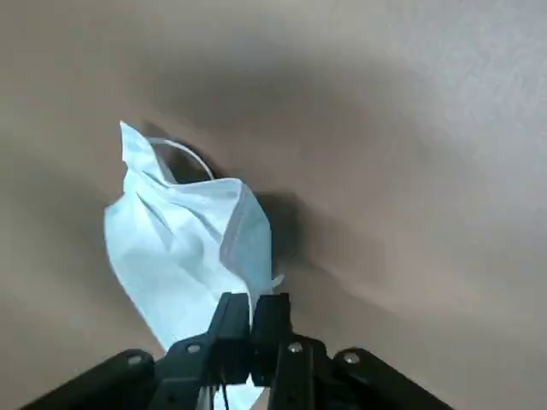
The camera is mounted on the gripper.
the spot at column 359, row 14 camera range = 14.7 centimetres
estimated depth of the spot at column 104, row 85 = 20.1 centimetres
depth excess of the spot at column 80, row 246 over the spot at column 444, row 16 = 12.0 centimetres
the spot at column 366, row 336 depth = 20.4 centimetres
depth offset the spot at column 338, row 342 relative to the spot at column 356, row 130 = 4.7 centimetres
